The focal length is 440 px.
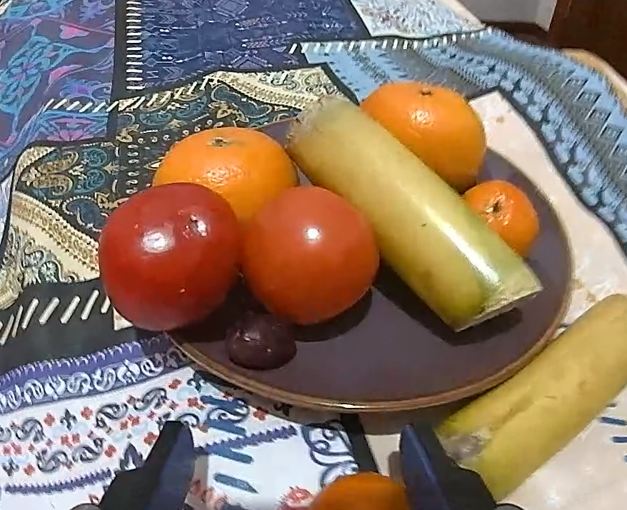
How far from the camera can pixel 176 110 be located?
0.287 meters

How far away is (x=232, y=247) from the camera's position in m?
0.136

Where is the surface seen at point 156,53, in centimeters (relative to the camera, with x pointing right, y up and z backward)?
(-12.6, 17.0, -32.0)

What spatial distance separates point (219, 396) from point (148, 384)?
0.097 feet

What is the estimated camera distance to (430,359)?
0.147m

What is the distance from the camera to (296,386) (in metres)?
0.133

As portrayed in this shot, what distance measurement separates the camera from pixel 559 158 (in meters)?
0.232

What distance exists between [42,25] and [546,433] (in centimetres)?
50.1

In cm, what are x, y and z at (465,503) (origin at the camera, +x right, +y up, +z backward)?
(3.1, -4.8, -7.4)

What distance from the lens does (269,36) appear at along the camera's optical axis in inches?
13.54

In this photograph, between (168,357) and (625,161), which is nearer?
(168,357)

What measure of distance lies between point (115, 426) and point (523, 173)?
22.5 cm

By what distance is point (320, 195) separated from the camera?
0.492 ft

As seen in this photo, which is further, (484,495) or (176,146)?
(176,146)

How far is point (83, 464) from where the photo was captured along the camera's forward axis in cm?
12.9

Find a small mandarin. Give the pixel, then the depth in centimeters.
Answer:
[502,215], 16.6 centimeters

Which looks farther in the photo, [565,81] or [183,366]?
[565,81]

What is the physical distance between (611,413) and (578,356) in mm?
47

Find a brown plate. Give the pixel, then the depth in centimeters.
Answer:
[391, 372], 14.2 centimeters

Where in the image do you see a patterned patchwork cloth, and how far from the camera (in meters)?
(184, 22), 0.346 meters
